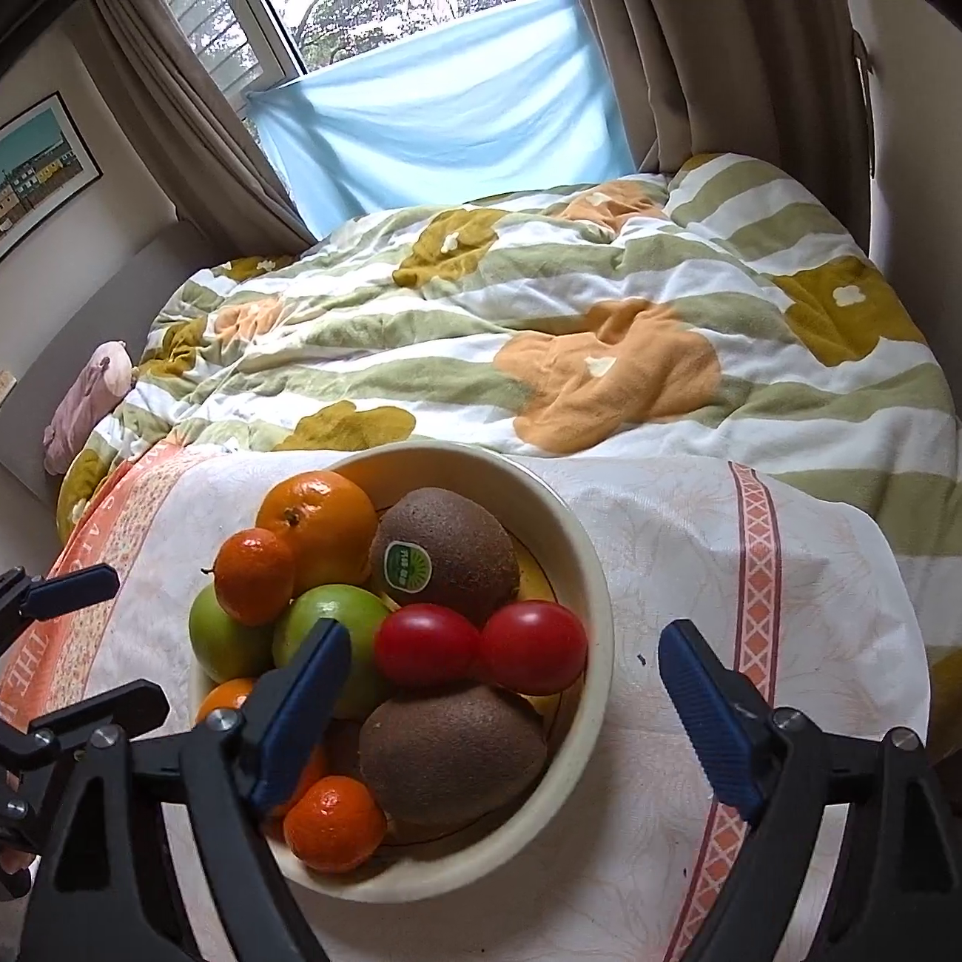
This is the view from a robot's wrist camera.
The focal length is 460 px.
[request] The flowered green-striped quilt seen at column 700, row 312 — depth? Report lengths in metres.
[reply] About 0.480 meters.
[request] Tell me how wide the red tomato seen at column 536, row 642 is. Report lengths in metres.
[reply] About 0.033 meters.
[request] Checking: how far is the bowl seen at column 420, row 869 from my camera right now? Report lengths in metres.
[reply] About 0.113 meters.
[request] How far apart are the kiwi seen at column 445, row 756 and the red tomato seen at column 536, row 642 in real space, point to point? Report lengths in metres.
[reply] About 0.045 meters.
